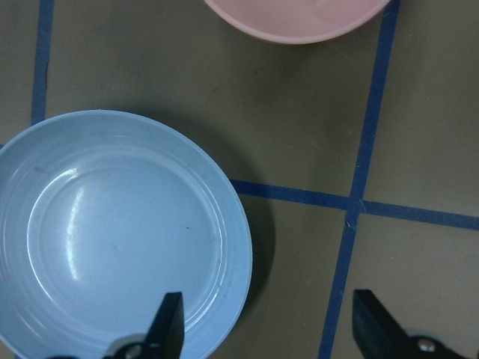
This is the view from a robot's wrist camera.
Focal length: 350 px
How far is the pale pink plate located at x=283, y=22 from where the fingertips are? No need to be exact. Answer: 0.17m
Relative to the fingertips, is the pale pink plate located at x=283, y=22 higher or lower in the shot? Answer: higher
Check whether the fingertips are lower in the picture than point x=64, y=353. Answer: no
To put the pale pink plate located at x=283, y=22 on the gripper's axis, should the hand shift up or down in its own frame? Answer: up
